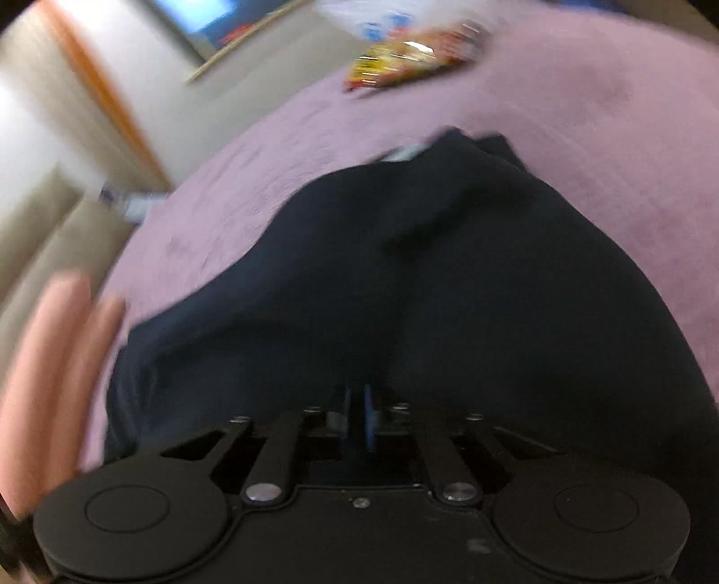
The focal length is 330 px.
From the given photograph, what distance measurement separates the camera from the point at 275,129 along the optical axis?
0.78m

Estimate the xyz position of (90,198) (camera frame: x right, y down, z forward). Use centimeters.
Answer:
(-124.5, -52.9, 107.8)

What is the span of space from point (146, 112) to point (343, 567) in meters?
2.13

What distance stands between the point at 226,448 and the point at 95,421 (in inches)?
21.67

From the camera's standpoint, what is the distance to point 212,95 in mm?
1384

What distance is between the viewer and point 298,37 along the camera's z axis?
4.118ft

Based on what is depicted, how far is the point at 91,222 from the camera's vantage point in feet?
3.48

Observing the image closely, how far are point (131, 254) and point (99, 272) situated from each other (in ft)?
0.83

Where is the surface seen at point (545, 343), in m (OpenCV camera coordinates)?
(0.077, 0.012, 0.125)

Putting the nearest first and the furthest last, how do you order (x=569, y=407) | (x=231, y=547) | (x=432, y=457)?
1. (x=231, y=547)
2. (x=432, y=457)
3. (x=569, y=407)

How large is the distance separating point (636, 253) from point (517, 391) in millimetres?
111

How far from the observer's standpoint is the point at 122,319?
23.35 inches

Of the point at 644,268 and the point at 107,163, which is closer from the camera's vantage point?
the point at 644,268

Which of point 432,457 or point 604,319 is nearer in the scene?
point 432,457

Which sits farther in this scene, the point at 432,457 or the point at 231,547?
the point at 432,457

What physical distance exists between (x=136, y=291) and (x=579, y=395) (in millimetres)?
860

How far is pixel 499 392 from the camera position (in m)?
0.13

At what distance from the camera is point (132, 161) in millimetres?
1411

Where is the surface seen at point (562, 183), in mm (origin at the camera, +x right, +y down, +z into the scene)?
(141, -93, 193)

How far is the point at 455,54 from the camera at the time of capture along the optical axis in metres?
0.41

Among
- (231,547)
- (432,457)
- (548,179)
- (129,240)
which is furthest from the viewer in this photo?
(129,240)

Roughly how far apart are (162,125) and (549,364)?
2086 mm

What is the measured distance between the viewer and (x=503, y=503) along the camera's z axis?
0.168 ft
